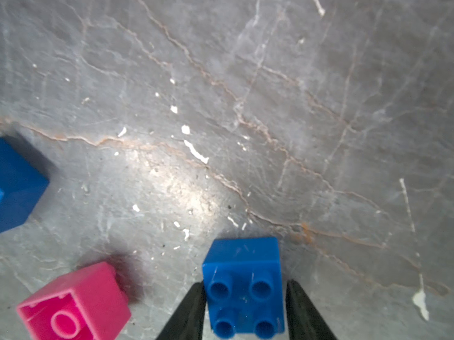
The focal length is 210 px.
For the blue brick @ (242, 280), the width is 3.1 cm.
